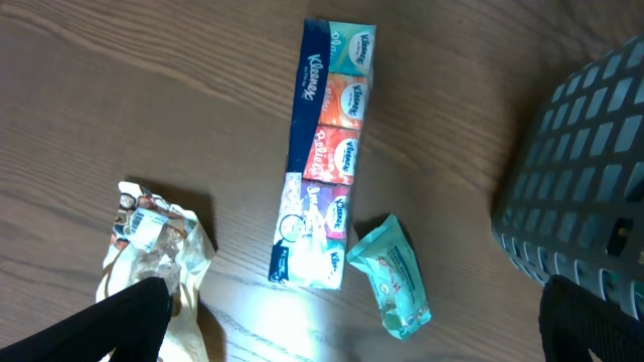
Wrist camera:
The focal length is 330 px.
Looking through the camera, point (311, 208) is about 32 centimeters away.
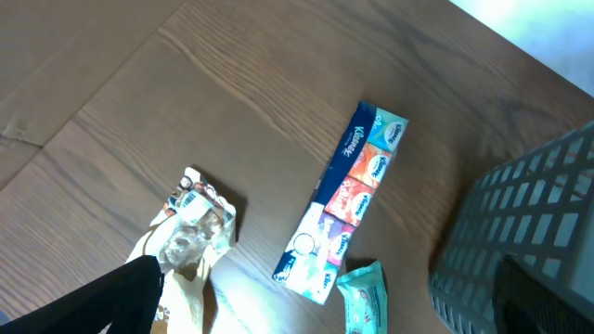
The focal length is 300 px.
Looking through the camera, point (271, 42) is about 50 centimeters away.
